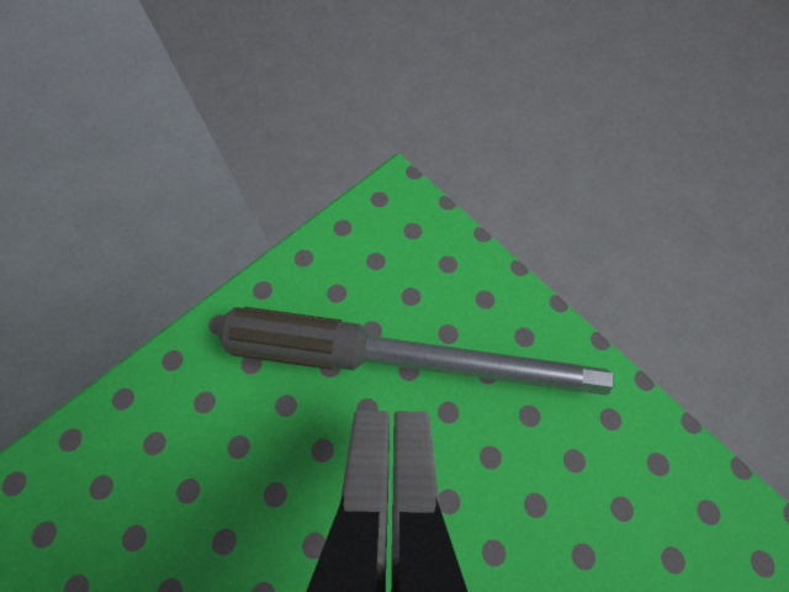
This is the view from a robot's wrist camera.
Identify whether the point at (530, 339) is left or right of the gripper in the image. Answer: right
Find: distance between gripper tips and the screwdriver. Roughly is fine. Answer: 34 mm
Relative to the claw's center line in the wrist camera, how far up or down is the point at (0, 15)? Roughly is fine. Answer: 154 mm up
left or right to line up w/ the point at (0, 15)? Answer: left
How far should the hand move laterally to line up with the point at (626, 487)? Roughly is fine. Answer: 74 mm right
